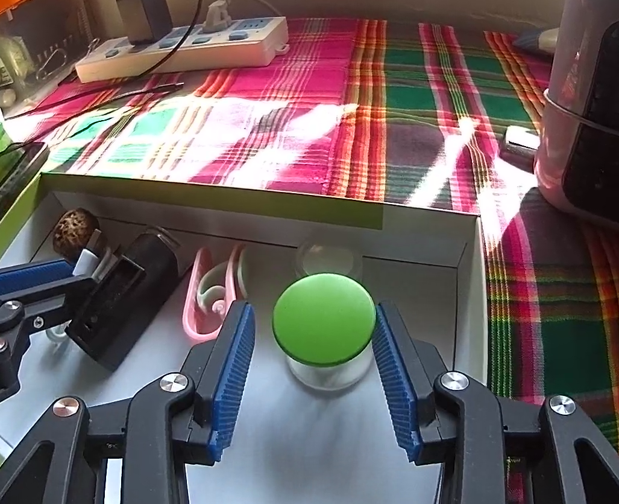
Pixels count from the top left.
Which is further off, the spot at pixel (567,10) or the spot at pixel (410,100)? Reply in plain English.
Answer: The spot at pixel (410,100) sits farther back.
the spot at pixel (393,58) further from lens than the spot at pixel (333,261)
Yes or no?
Answer: yes
distance from camera to the spot at pixel (514,334)? Reply in plain English.
Answer: Depth: 137 mm.
Depth of the spot at pixel (538,80) from the viewer? Reply in plain English.
Answer: The depth is 262 mm.
Range to the spot at pixel (227,227)? Reply in plain English.
Answer: Estimated at 170 mm.
